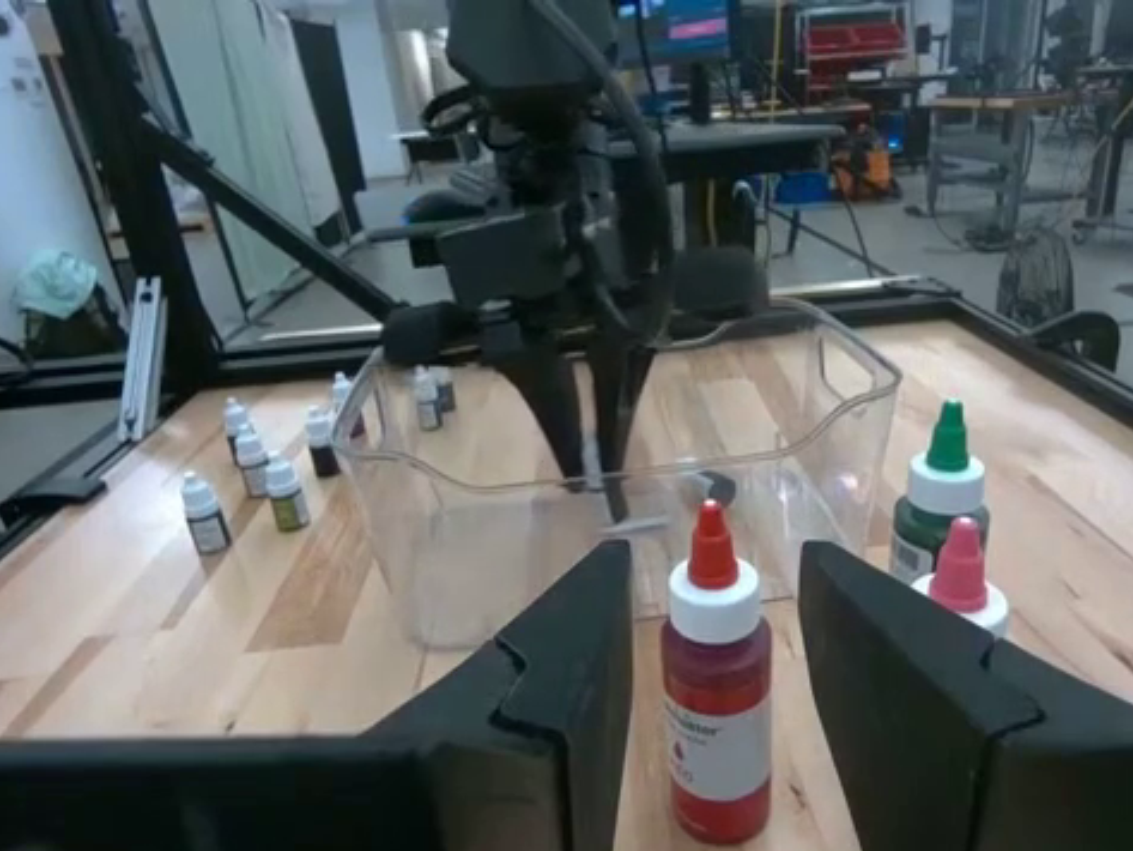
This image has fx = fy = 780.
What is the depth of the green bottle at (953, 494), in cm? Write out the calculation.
Actual size ~ 2.6 cm
Opposite edges: (908, 490), (982, 497)
Apparent size = sqrt((982 - 908)**2 + (497 - 490)**2) = 74 px
Distance = focal length * actual size / apparent size = 780 * 2.6 / 74 = 27.4 cm
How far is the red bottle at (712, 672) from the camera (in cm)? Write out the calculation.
Actual size ~ 3.2 cm
Opposite edges: (664, 672), (770, 672)
Apparent size = 770 - 664 = 106 px
Distance = focal length * actual size / apparent size = 780 * 3.2 / 106 = 23.5 cm
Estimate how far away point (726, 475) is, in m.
0.341
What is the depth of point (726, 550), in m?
0.228
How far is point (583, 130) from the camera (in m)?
0.348
